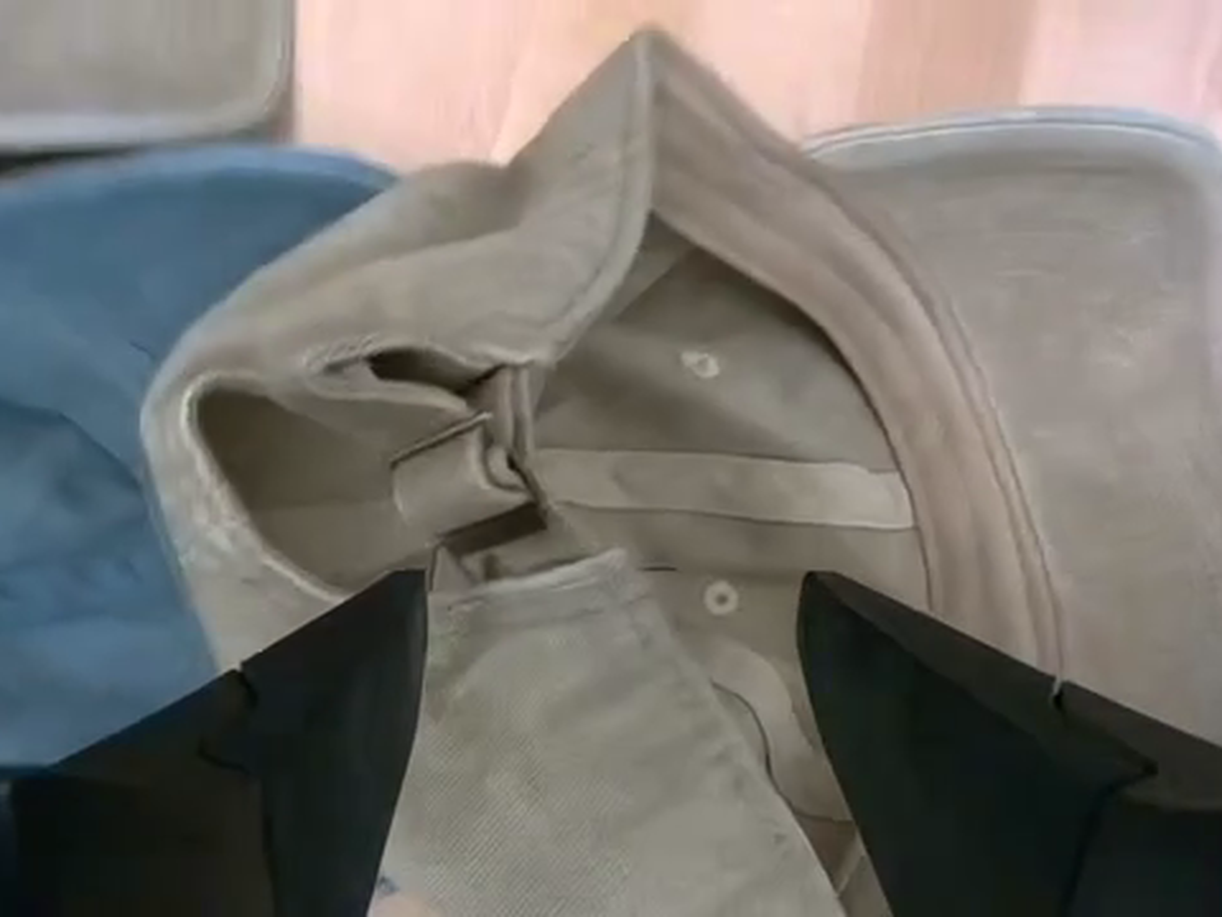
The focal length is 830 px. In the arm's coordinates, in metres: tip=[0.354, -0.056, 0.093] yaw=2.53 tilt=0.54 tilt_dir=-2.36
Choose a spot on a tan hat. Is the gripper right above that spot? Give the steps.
Tan hat: pixel (673, 365)
Where the gripper would land: (575, 612)
Offset right in the image ≈ 0.036 m
Offset up in the image ≈ 0.060 m
Image right, in the arm's axes = (cos(yaw), sin(yaw)) = (cos(2.53), sin(2.53)) = (-0.819, 0.574)
Image up, in the arm's axes = (-sin(yaw), cos(yaw)) = (-0.574, -0.819)
Move = offset right × image right + offset up × image up = 0.036 × (-0.819, 0.574) + 0.060 × (-0.574, -0.819) = (-0.064, -0.028) m
Goal = tip + move = (0.354, -0.056) + (-0.064, -0.028) = (0.290, -0.084) m
Length of the move = √((-0.064)² + (-0.028)²) = 0.070 m
Lined up (within 0.02 m)? 0.070 ≥ 0.02, so no
